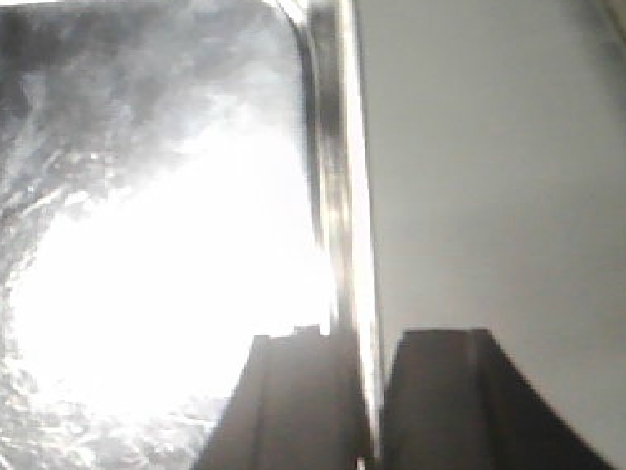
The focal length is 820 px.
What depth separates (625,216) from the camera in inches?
55.05

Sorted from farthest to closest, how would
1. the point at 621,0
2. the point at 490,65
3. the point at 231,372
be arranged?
the point at 490,65, the point at 621,0, the point at 231,372

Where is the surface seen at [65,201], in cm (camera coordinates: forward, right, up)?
(21.7, -6.4, 0.9)

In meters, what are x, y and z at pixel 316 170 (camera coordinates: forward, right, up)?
(0.211, 0.001, 0.017)

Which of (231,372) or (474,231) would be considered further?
(474,231)

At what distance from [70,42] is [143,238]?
0.063 meters

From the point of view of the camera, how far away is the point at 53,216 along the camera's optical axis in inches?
8.50

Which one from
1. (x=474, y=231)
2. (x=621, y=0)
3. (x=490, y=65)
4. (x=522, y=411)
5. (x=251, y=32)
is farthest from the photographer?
(x=490, y=65)

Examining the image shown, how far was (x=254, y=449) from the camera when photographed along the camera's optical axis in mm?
95

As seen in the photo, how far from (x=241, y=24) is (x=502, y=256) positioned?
1227 millimetres

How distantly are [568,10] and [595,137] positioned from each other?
34.4cm

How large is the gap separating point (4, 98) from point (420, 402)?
16.8 centimetres

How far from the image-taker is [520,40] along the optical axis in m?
1.659

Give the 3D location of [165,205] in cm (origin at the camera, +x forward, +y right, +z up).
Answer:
(21.5, -3.8, 0.8)

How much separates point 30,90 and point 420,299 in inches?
47.07

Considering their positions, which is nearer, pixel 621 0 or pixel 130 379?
pixel 130 379

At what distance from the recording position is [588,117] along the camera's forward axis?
5.000 ft

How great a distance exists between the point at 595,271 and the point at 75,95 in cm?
125.1

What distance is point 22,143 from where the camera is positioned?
0.223 metres

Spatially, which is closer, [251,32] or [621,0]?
[251,32]

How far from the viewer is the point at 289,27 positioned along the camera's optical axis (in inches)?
8.83

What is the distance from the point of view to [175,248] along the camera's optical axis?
0.211m

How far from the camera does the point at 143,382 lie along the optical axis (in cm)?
20.1
